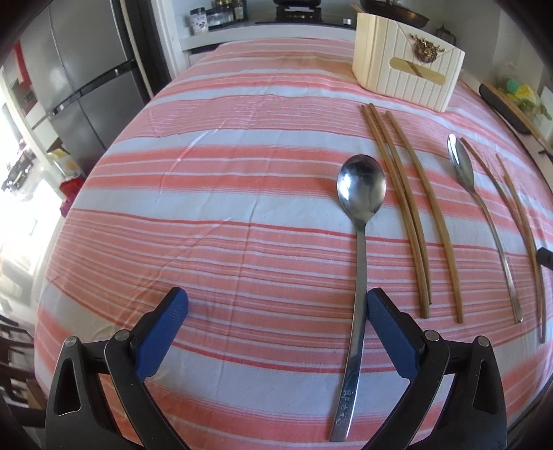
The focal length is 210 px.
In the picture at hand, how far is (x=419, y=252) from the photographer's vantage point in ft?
0.388

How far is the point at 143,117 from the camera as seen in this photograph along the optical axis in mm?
235

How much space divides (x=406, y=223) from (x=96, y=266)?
9.27 inches

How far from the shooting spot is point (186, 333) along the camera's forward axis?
101mm

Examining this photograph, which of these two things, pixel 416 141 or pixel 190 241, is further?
pixel 416 141

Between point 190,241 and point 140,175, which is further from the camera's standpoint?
point 140,175

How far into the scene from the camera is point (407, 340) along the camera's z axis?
62 mm

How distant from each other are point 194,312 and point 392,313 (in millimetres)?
102

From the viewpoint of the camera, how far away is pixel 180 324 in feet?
0.317

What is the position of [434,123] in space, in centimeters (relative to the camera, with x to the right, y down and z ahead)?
(22.0, -14.6, 20.5)

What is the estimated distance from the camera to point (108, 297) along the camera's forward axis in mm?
110

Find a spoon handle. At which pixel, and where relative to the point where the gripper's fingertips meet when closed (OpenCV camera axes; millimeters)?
[356, 329], offset (43, 18, -33)

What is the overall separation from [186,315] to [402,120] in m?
0.288

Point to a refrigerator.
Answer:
(86, 79)

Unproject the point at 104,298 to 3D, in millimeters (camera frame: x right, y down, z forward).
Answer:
(-120, 49, 110)

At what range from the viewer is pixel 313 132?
0.603ft

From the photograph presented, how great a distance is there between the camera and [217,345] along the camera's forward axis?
98mm

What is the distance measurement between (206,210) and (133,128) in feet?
0.682

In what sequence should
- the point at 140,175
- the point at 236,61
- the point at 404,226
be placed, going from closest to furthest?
the point at 404,226
the point at 140,175
the point at 236,61
